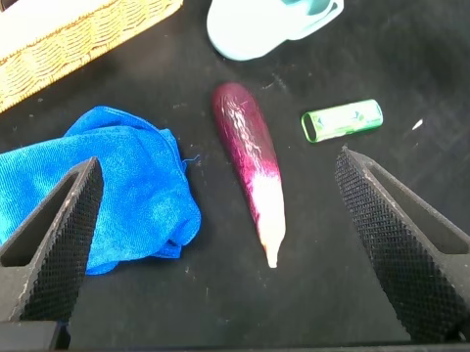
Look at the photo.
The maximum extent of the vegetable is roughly 0.153 m.
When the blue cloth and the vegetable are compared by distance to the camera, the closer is the blue cloth.
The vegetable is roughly 0.034 m across.
